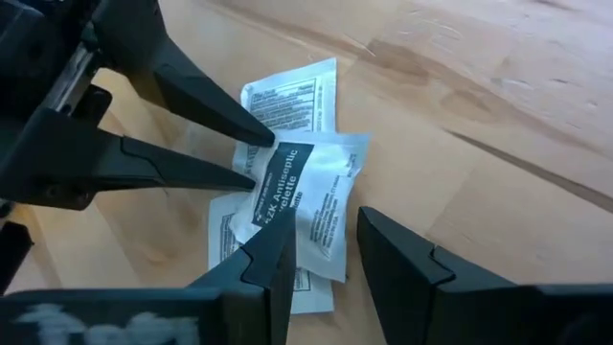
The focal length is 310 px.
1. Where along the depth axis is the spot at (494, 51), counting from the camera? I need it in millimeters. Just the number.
109
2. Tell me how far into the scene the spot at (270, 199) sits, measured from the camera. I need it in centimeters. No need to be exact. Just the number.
12
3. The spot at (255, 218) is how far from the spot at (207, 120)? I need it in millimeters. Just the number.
47
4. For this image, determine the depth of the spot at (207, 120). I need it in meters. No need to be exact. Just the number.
0.13
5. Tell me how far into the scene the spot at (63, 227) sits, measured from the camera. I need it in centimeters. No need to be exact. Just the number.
19
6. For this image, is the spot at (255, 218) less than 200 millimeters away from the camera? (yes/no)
yes
